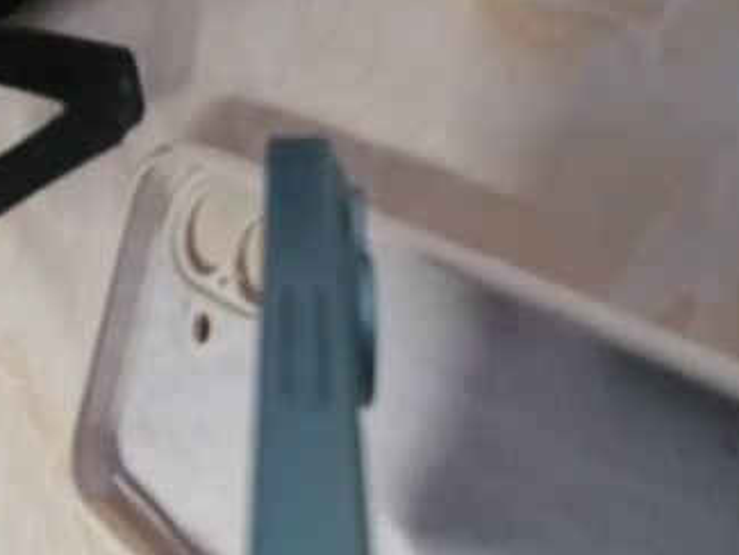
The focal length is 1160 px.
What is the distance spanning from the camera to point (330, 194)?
4.59 inches

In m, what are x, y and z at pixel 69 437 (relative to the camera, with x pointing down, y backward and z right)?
(0.036, -0.252, -0.067)

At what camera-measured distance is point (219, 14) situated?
0.224m

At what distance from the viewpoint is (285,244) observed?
0.109 m

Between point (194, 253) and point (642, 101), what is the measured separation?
10.0 centimetres

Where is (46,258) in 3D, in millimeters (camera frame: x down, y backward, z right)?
(-5, -266, -76)

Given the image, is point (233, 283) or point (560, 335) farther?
point (233, 283)

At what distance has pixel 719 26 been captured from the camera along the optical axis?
0.477 ft

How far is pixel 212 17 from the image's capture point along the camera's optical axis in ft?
0.740

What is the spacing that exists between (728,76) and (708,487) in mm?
52

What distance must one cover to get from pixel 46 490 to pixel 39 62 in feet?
0.333

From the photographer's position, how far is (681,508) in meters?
0.142

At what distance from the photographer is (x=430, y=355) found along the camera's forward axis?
0.175 m

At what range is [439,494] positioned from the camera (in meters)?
0.171

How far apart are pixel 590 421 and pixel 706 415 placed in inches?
0.70

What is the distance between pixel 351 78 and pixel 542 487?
0.077 m

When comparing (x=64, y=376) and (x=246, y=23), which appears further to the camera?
(x=64, y=376)

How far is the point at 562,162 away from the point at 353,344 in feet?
0.250

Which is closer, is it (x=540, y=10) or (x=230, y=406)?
(x=540, y=10)

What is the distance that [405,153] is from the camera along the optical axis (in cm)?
18.4

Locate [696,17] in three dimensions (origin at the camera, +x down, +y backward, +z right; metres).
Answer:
(-0.034, -0.148, 0.043)

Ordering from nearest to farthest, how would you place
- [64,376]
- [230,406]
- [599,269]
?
[599,269], [230,406], [64,376]

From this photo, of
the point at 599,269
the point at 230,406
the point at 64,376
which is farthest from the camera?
the point at 64,376
